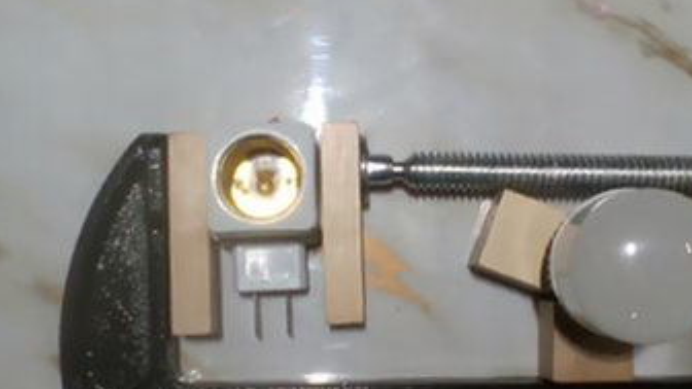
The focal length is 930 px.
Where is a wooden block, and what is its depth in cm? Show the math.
Position in the image: (338, 145)
Edge pixels: (338, 124), (345, 325)
Apparent span = sqrt((345 - 338)^2 + (325 - 124)^2) = 201 px
Actual span ≈ 7.5 cm
Distance = focal length * actual span / apparent span = 930 * 7.5 / 201 = 34.7 cm
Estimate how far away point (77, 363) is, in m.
0.35
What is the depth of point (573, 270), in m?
0.29
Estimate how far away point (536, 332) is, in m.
0.37
